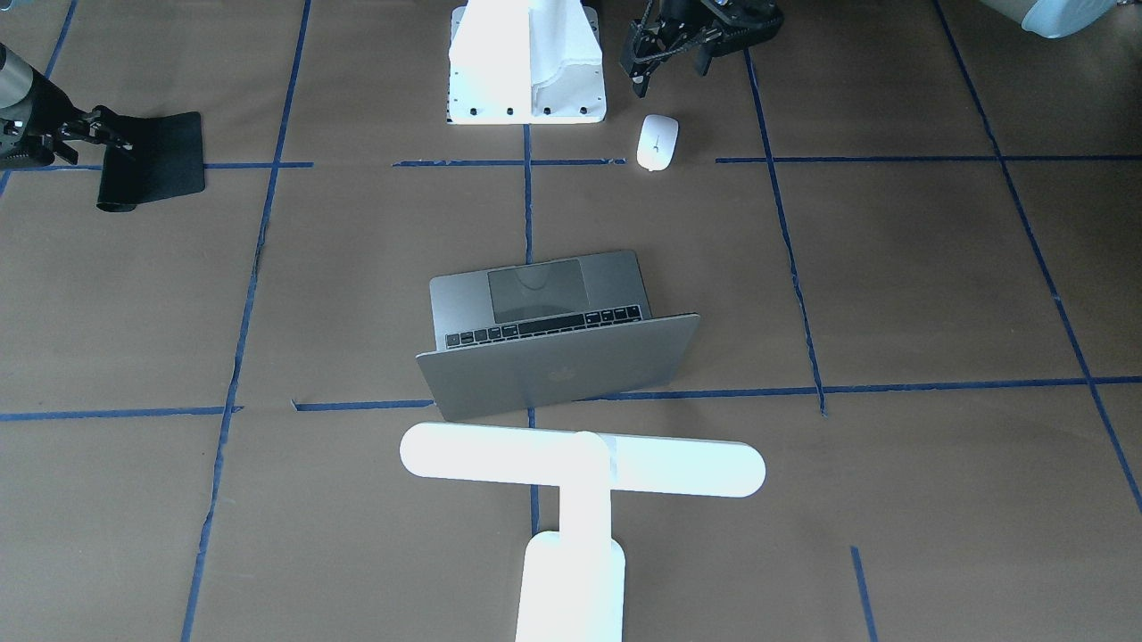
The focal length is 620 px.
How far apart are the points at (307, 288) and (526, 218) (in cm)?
33.8
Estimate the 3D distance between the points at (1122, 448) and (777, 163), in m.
0.628
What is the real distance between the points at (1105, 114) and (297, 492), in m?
1.464
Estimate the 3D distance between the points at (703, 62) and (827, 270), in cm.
37.4
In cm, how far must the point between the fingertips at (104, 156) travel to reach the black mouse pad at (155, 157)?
6.7
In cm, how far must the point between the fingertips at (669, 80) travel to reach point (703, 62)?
4.7
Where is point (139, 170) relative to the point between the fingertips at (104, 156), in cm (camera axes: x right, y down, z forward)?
2.2, 1.1, 4.2
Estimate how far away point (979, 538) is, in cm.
78.3
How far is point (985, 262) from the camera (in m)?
0.965
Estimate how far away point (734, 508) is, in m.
0.787
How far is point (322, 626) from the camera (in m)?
0.713
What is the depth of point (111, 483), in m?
0.771
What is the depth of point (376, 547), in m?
0.751
